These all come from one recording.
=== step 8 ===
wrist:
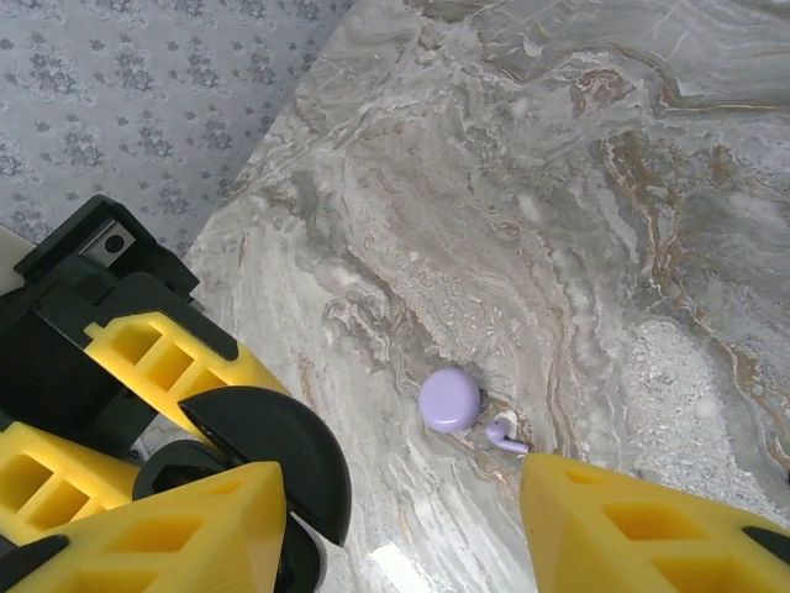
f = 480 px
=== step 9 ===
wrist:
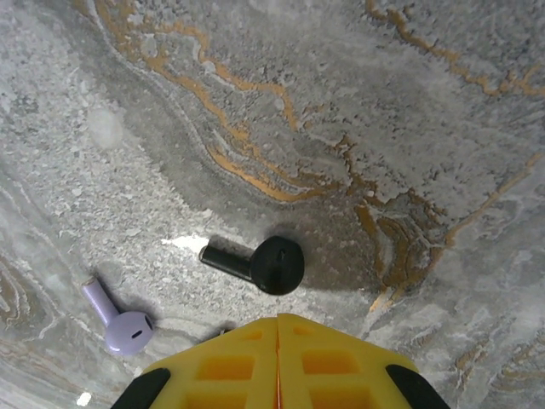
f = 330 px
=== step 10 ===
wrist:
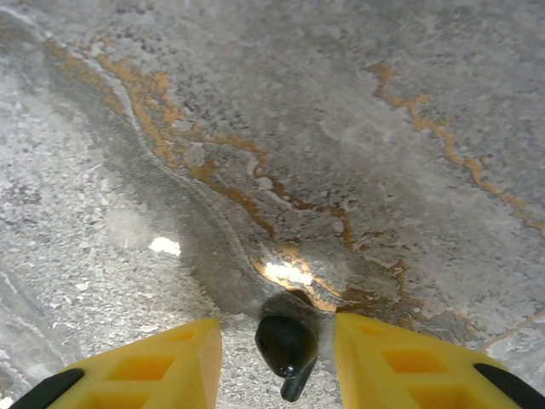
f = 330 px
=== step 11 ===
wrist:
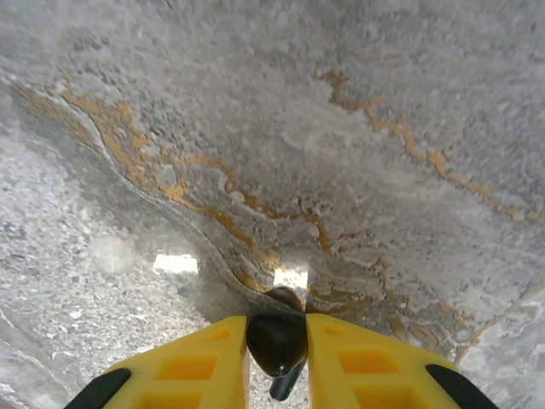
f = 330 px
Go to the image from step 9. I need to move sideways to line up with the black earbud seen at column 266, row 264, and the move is 0.3 centimetres to the left.
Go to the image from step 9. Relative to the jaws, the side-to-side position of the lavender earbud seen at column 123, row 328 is 5.5 centimetres to the left.
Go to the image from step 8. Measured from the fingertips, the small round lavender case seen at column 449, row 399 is 27.6 centimetres away.
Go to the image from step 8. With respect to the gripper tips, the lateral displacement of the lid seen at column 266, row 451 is 2.9 centimetres to the left.
